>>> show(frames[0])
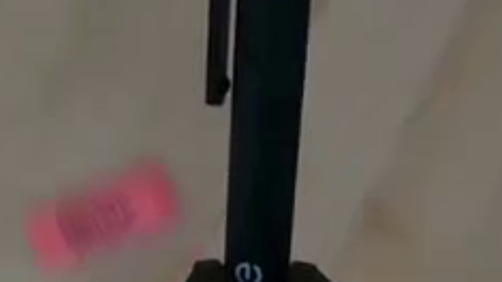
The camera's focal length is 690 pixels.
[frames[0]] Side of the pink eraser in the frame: left.
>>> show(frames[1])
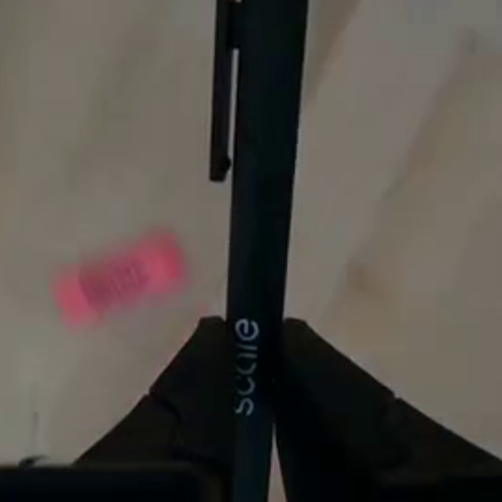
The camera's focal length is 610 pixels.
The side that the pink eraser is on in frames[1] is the left.
